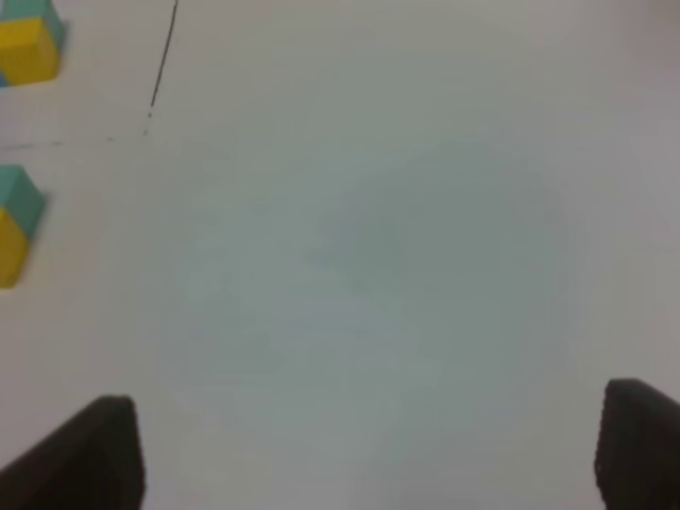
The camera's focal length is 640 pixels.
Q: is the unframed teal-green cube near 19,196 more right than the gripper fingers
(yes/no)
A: No.
